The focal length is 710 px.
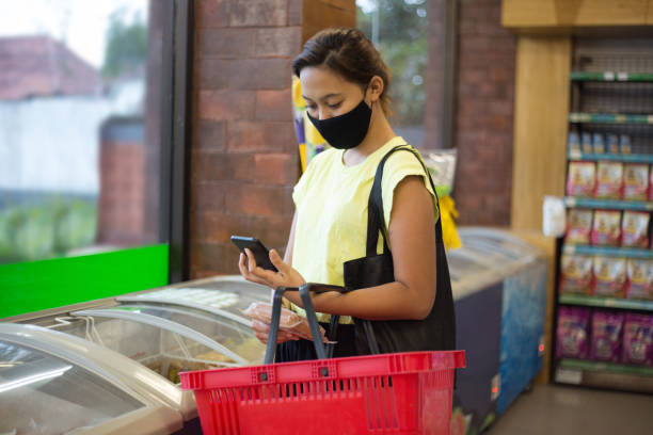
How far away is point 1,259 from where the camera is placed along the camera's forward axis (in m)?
2.23

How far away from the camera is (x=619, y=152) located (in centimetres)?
473

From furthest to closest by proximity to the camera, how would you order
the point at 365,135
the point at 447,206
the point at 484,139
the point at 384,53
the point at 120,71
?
the point at 120,71
the point at 384,53
the point at 484,139
the point at 447,206
the point at 365,135

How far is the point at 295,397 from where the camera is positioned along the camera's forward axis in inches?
51.4

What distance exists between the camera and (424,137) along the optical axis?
19.9 ft

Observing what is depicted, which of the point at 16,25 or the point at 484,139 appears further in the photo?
the point at 16,25

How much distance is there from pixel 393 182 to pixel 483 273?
2.39 m

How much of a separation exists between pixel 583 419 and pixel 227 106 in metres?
2.81

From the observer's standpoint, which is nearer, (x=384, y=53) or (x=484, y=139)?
(x=484, y=139)

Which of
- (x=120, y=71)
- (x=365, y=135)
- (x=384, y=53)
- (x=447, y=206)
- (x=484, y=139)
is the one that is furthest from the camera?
(x=120, y=71)

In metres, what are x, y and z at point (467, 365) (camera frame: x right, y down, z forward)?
(0.64, 0.67, 3.21)

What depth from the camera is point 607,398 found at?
15.2ft

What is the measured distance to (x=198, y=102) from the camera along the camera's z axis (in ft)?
9.82

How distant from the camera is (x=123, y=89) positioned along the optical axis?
49.2ft

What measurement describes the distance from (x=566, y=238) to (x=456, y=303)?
2.08 meters

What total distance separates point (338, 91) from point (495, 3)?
14.8ft

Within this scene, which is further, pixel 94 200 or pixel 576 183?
pixel 94 200

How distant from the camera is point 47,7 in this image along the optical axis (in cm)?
1396

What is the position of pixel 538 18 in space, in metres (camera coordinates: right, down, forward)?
(1.40, -1.31, 4.69)

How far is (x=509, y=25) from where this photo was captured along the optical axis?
15.5 ft

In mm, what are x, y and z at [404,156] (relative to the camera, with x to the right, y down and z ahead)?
(160, -125, 1453)

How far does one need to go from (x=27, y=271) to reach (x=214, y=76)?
45.0 inches

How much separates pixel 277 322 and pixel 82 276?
128 centimetres
